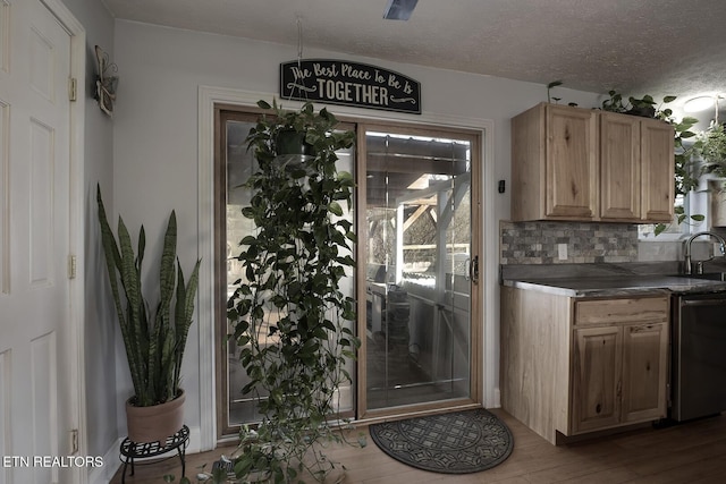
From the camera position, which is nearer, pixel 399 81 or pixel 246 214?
pixel 246 214

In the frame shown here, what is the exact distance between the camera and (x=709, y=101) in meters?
2.95

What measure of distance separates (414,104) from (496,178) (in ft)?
2.64

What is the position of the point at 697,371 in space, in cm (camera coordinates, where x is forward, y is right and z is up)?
(232, 215, -83)

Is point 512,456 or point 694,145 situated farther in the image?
point 694,145

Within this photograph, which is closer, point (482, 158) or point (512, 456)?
point (512, 456)

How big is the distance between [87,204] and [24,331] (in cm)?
62

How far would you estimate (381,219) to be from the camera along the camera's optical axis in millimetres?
2455

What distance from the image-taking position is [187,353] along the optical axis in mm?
2049

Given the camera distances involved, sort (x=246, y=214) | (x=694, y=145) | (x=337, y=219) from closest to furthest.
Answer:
(x=246, y=214) < (x=337, y=219) < (x=694, y=145)

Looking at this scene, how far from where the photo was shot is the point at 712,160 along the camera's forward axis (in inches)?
122

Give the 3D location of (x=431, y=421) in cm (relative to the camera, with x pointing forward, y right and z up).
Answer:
(241, 46, -120)

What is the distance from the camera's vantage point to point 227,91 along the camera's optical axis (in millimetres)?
2088

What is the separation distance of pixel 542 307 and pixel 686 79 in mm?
2040

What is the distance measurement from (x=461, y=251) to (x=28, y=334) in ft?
7.70

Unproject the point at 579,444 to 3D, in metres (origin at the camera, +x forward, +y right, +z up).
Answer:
(2.16, 1.30, -1.22)

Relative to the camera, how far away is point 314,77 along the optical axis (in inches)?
87.3

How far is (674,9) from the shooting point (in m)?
1.82

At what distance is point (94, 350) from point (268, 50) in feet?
6.11

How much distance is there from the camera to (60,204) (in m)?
1.48

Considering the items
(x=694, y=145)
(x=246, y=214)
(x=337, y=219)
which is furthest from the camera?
(x=694, y=145)

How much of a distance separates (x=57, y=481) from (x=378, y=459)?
1442 mm

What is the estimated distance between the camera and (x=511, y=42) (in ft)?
7.06
